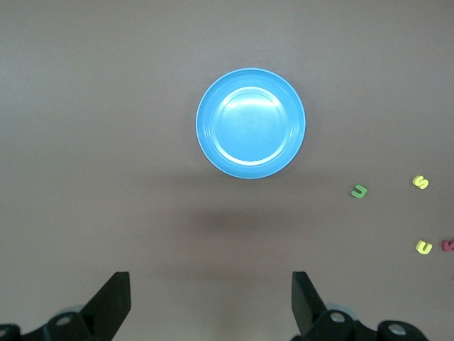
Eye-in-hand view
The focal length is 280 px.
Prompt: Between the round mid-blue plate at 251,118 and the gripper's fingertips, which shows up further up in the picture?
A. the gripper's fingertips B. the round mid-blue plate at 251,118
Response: B.

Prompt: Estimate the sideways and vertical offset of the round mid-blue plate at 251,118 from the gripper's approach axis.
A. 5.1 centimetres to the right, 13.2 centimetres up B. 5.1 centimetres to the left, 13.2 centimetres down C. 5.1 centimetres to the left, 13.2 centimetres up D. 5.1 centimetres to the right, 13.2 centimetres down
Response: A.

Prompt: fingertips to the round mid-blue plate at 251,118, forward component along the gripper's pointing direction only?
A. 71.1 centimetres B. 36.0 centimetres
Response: B.

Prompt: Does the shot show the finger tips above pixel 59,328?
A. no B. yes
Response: B.

